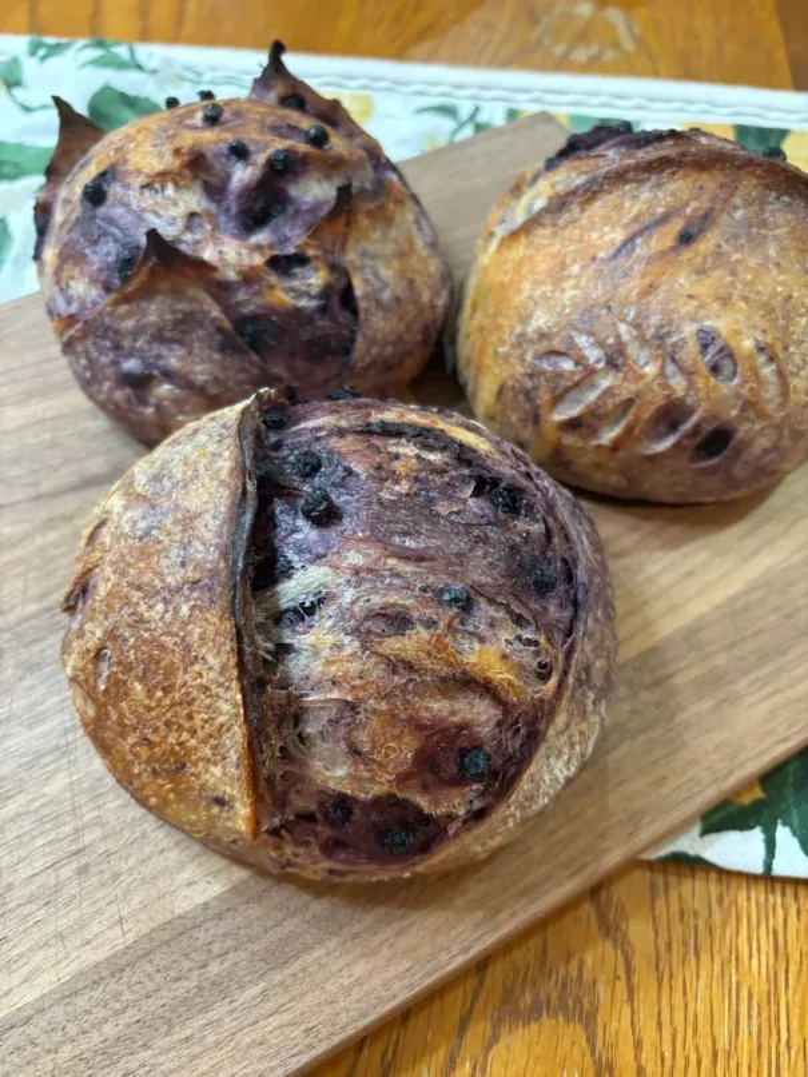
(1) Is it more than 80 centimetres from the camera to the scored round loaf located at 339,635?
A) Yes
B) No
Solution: B) No
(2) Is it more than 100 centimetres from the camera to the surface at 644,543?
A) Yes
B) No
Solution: B) No
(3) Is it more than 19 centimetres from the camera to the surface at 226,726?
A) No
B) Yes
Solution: B) Yes
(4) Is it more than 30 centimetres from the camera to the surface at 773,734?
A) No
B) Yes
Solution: B) Yes
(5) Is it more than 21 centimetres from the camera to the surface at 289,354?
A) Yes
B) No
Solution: A) Yes
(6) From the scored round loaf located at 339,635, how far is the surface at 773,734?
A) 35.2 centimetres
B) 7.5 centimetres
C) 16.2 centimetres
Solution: C) 16.2 centimetres
